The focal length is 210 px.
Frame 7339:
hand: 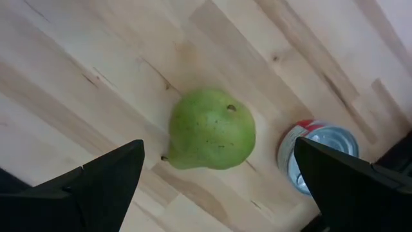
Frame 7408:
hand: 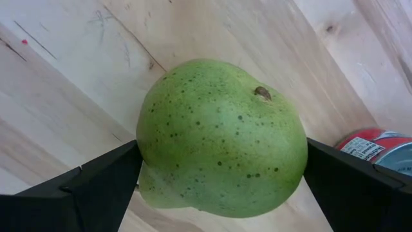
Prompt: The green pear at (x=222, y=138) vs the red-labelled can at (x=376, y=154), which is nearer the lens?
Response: The green pear.

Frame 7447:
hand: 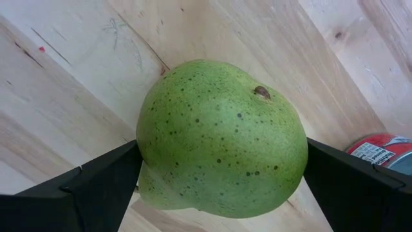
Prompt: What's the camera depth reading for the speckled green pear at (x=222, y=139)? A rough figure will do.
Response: 76 mm.

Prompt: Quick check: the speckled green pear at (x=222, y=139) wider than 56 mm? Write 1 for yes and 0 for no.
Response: 1

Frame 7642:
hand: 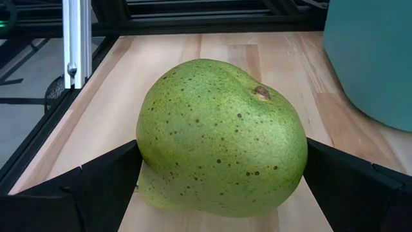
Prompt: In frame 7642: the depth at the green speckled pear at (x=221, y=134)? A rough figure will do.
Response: 79 mm.

